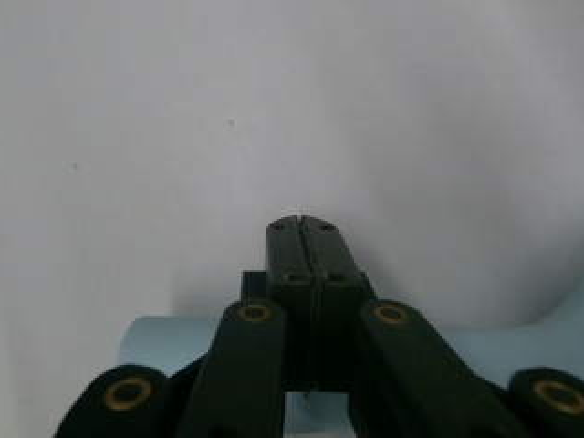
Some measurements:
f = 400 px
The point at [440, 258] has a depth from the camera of 118 mm.
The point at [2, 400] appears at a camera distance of 115 mm.
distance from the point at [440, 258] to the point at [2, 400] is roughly 140 mm
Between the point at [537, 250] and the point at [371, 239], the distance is 46 mm.
